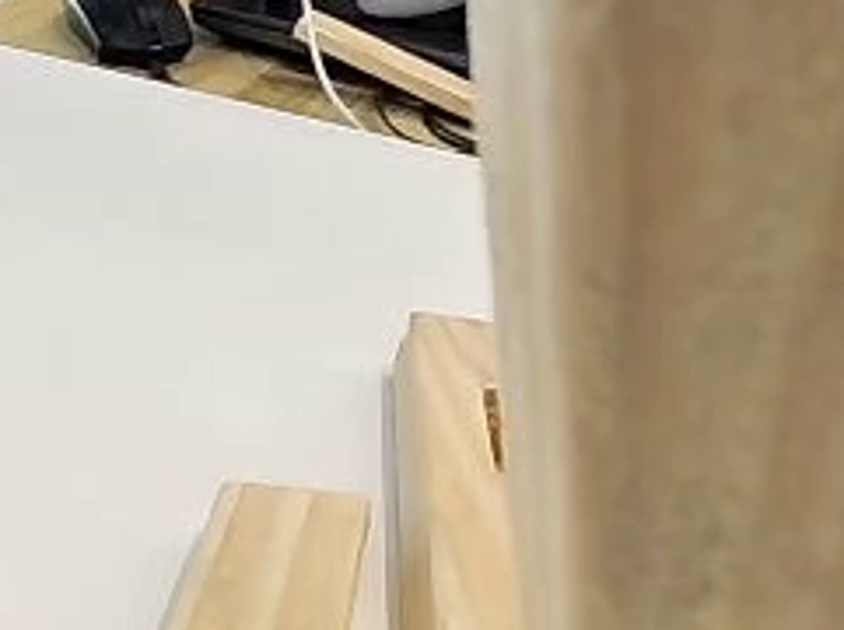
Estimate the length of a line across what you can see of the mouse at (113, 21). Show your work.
Real span ≈ 6.4 cm
Edge pixels: (68, 21), (187, 21)
Span in the image = 187 - 68 = 119 px
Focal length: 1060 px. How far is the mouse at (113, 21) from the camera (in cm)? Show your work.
Depth = focal length × real span / span in the image = 1060 × 6.4 / 119 = 57.0 cm
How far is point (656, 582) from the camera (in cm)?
5.8
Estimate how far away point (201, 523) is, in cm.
27.1
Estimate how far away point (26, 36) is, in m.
0.609
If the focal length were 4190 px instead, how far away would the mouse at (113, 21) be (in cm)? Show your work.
Depth = focal length × real span / span in the image = 4190 × 6.4 / 119 = 225.3 cm
